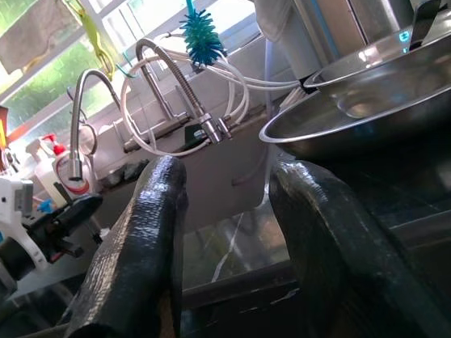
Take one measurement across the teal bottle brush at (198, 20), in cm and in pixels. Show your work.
Real size ~ 5.2 cm
Edge pixels: (181, 28), (210, 16)
Size in pixels = sqrt((210 - 181)**2 + (28 - 16)**2) = 31 px
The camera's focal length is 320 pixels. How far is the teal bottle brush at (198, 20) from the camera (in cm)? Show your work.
Depth = focal length * real size / size in pixels = 320 * 5.2 / 31 = 53.7 cm
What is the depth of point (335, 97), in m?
0.264
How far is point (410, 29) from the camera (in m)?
0.272
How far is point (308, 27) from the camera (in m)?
0.377
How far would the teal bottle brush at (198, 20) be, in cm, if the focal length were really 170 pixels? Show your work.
Depth = focal length * real size / size in pixels = 170 * 5.2 / 31 = 28.5 cm
